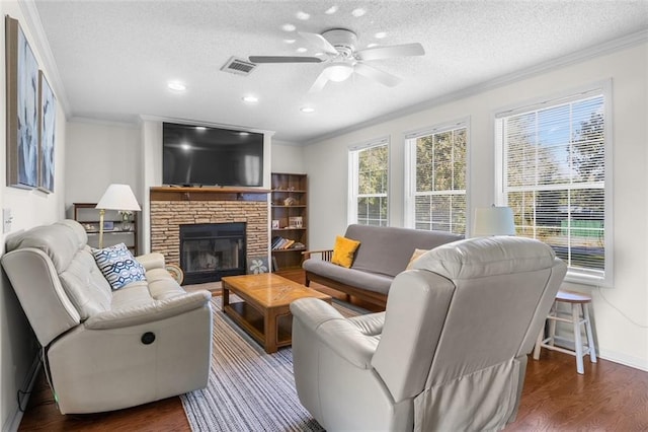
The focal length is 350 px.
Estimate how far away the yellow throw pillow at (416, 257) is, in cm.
378.2
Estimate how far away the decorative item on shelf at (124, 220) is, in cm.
523.0
